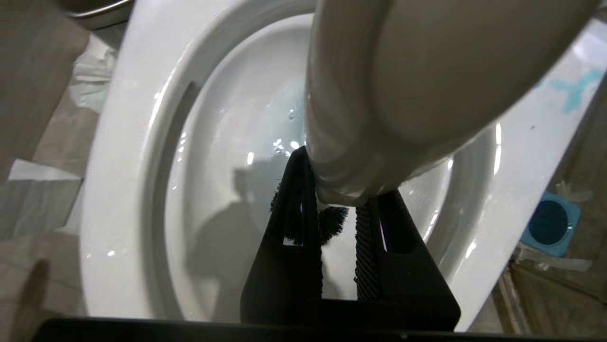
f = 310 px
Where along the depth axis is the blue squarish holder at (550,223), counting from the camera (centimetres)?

55.4 cm.

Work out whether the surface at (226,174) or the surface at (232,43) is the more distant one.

The surface at (226,174).

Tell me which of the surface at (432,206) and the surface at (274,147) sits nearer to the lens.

The surface at (432,206).

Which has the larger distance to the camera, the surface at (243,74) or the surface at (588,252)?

The surface at (588,252).

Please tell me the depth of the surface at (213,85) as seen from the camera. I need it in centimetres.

31.6 cm.

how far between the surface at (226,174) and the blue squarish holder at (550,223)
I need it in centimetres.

57.8 cm.

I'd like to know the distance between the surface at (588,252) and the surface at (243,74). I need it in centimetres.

62.9 cm.

